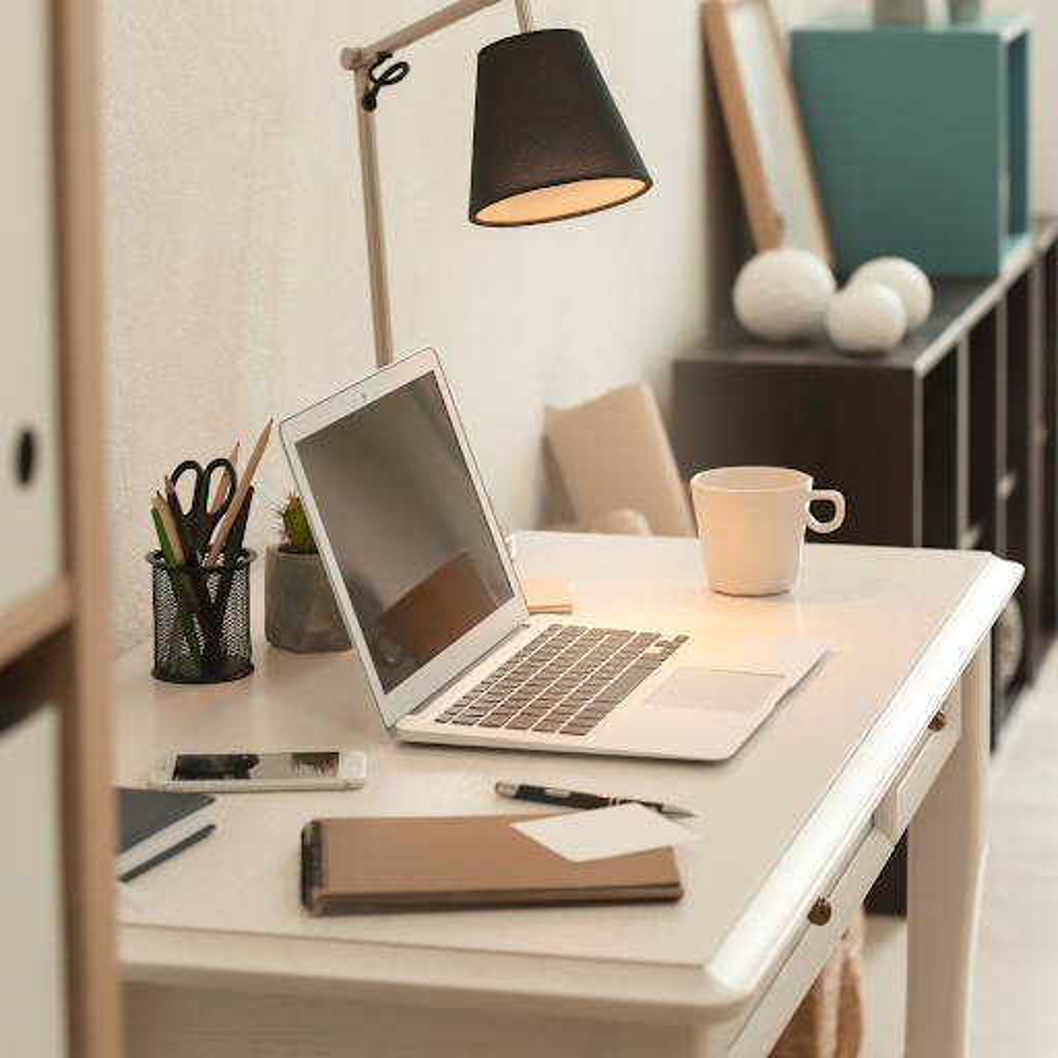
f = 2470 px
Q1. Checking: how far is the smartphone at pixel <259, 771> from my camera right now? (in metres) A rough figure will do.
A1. about 1.52 m

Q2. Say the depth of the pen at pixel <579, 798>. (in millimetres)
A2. about 1466 mm

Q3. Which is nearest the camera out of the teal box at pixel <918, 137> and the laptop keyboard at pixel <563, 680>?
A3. the laptop keyboard

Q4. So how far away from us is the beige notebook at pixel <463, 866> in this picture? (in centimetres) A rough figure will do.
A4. about 137 cm

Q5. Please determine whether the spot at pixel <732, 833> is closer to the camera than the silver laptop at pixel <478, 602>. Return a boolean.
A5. true

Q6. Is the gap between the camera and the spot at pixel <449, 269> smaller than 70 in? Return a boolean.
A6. false

